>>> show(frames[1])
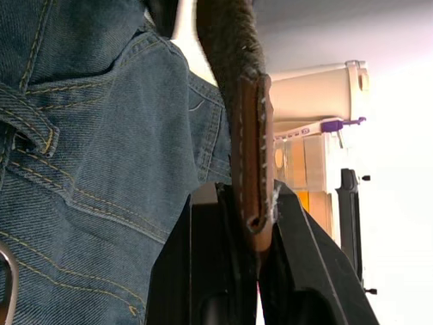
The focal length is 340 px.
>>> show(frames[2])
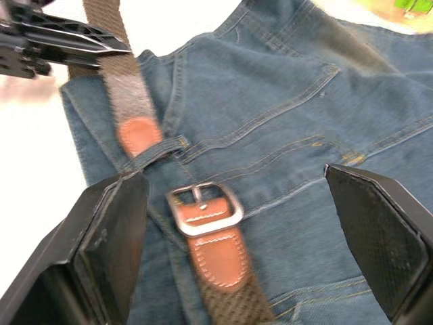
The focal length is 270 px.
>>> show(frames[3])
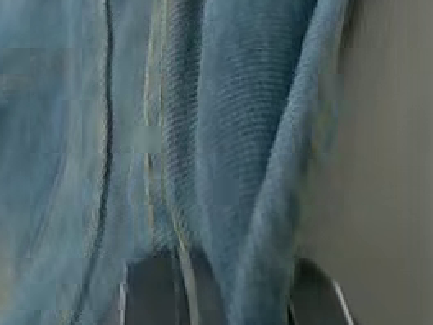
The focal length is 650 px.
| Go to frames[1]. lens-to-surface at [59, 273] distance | 141 millimeters |
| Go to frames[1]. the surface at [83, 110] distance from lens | 160 millimeters |
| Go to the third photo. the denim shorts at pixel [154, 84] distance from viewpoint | 114 millimeters |
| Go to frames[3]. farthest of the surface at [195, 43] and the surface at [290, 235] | the surface at [195, 43] |
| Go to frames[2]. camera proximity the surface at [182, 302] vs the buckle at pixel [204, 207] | the surface at [182, 302] |
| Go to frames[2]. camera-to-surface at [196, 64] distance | 274 millimeters |
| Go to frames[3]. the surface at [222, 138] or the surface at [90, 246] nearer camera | the surface at [222, 138] |
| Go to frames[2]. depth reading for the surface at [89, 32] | 206 millimeters |
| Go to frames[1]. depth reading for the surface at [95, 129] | 170 millimeters |
